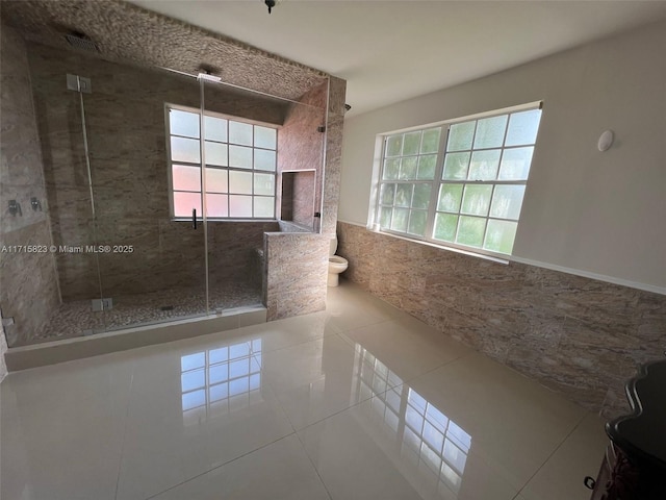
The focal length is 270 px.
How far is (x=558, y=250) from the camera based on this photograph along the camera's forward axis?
6.54 feet

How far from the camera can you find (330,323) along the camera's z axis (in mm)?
2881

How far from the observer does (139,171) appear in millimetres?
2932

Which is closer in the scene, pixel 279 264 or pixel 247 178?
pixel 279 264

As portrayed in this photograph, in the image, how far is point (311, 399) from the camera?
5.91 ft

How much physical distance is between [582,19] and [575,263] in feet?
4.99

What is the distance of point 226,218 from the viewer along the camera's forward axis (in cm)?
355

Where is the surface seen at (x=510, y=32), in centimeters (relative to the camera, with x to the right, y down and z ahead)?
(116, -142, 174)

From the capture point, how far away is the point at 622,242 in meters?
1.71

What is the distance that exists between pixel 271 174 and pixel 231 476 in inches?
129

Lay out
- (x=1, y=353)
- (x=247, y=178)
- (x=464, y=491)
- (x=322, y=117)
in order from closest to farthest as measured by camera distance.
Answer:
(x=464, y=491)
(x=1, y=353)
(x=322, y=117)
(x=247, y=178)

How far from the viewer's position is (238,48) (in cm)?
211

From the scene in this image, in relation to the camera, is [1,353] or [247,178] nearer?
[1,353]

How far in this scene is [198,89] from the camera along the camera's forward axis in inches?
119

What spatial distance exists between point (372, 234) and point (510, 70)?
216cm

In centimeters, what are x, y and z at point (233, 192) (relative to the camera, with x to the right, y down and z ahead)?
(-132, -77, 354)

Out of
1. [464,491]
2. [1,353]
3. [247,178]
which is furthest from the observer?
[247,178]

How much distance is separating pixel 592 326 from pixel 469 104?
208 centimetres

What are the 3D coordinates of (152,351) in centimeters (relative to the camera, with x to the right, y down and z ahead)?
(-149, 84, 219)

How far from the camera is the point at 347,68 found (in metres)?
2.40

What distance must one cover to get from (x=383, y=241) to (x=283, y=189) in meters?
1.54

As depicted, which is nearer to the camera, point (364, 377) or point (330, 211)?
point (364, 377)

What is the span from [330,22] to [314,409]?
2551mm
